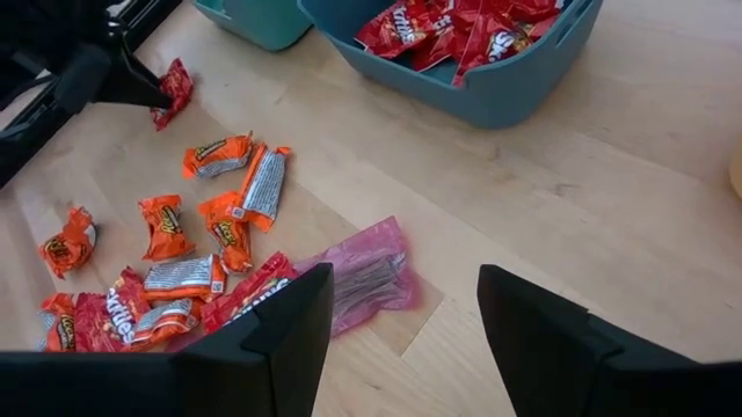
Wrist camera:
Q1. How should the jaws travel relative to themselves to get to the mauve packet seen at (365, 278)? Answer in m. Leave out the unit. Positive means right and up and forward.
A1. (-0.016, -0.078, 0.129)

